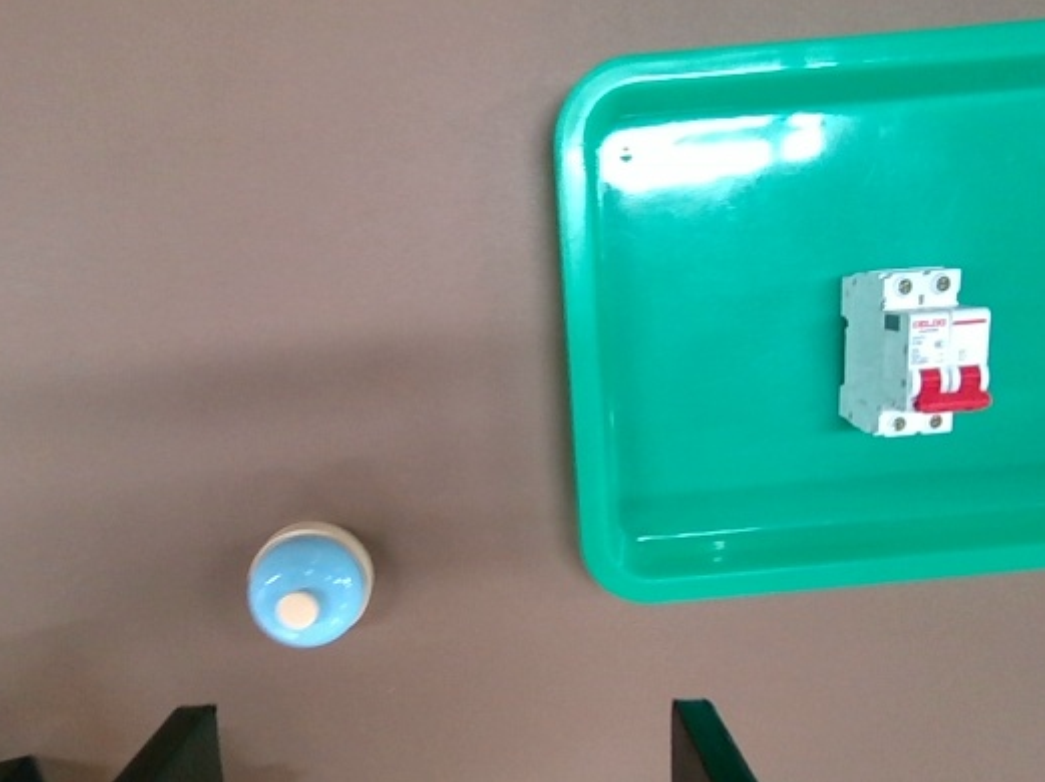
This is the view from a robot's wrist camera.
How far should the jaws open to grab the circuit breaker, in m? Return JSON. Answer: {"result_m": 0.064}
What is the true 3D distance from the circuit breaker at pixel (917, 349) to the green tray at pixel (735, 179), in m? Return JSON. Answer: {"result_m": 0.120}
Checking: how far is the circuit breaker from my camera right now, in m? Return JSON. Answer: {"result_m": 0.335}
